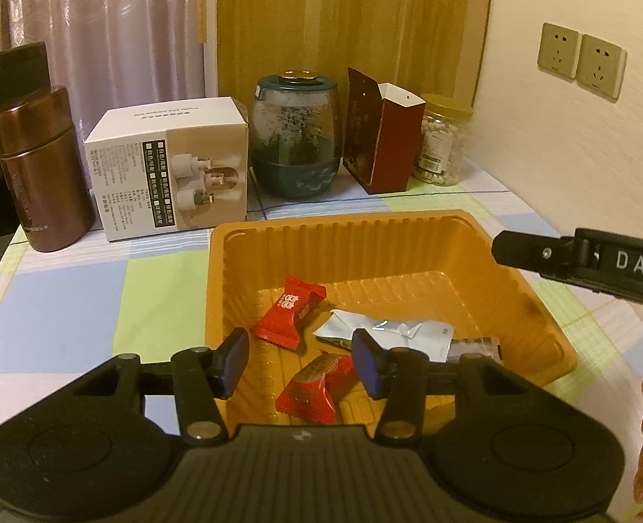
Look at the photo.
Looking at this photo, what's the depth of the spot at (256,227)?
29.7 cm
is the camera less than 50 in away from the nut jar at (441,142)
yes
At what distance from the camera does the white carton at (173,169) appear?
32.7 cm
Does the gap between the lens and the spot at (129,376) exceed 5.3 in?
no
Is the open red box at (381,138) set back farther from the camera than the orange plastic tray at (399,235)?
yes
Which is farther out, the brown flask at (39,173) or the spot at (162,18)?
the spot at (162,18)
